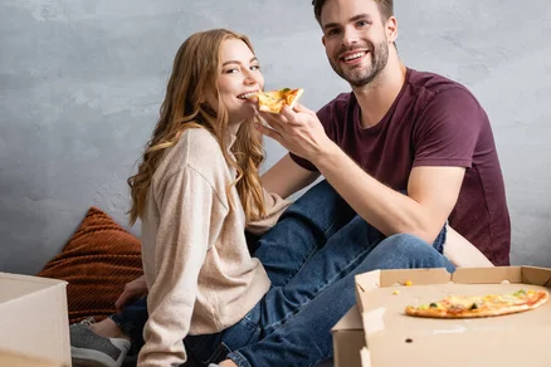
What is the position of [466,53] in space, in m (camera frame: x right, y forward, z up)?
(0.59, 2.96, 0.41)

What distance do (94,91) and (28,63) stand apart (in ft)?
0.84

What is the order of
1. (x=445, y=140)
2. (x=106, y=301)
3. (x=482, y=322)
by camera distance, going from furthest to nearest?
1. (x=106, y=301)
2. (x=445, y=140)
3. (x=482, y=322)

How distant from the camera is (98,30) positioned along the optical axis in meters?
3.18

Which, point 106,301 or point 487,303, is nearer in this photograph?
point 487,303

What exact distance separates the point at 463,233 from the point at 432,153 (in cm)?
32

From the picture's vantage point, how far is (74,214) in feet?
10.8

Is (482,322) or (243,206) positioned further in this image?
(243,206)

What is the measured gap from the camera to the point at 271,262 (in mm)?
2425

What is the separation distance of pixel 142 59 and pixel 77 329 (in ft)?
3.59

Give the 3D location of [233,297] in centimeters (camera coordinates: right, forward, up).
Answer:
(-10, 217, -26)

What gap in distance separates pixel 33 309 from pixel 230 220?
0.64 metres

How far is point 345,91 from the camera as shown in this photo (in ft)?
10.1

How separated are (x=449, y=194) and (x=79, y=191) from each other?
1477 mm

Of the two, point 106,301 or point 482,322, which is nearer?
point 482,322

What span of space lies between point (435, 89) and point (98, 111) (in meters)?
1.26

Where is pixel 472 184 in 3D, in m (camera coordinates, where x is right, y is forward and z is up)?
(0.52, 2.50, 0.00)

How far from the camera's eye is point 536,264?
9.95 ft

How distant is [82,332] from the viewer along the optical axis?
2402mm

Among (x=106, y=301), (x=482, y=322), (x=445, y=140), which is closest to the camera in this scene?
(x=482, y=322)

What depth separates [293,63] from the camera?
10.1ft

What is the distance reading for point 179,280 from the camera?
79.5 inches

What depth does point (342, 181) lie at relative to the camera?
219cm
